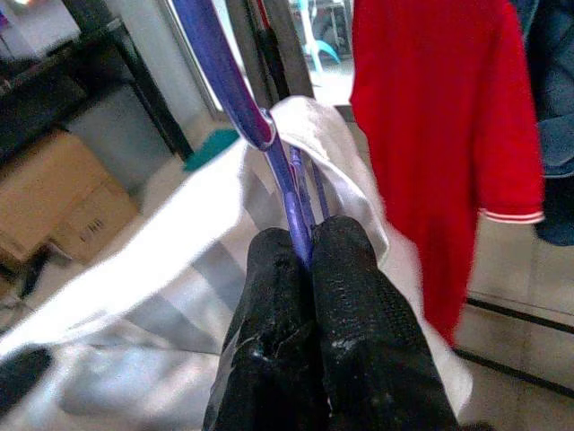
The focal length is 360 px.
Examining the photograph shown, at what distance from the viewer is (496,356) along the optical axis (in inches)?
33.20

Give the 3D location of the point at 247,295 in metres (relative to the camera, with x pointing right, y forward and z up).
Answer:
(-0.008, 0.070, -0.016)

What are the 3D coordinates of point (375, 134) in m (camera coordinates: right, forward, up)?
(0.137, 0.588, 0.124)

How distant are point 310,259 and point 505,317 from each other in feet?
3.268

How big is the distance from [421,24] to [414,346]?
1.381 ft

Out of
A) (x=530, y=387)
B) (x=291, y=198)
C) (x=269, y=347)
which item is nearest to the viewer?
(x=269, y=347)

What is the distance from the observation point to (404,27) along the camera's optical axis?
16.86 inches

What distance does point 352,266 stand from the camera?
0.069 m

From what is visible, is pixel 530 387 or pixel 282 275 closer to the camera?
pixel 282 275

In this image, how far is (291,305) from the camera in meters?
0.065

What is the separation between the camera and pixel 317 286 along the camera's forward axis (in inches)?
2.69

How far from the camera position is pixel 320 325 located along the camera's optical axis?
6.2cm

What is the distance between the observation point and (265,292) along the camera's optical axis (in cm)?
6.8

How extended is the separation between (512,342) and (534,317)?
0.084 meters

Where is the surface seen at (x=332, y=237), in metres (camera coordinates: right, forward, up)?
(0.009, 0.080, -0.006)

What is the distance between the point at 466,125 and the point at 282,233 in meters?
0.379

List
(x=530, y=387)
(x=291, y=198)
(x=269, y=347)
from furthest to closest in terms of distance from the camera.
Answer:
(x=530, y=387), (x=291, y=198), (x=269, y=347)

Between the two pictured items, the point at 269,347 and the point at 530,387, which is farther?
the point at 530,387

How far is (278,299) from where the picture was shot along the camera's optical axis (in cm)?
6.6

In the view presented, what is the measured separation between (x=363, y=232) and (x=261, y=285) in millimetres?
31

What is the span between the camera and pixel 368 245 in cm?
8.1

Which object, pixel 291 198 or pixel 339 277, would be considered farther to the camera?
pixel 291 198
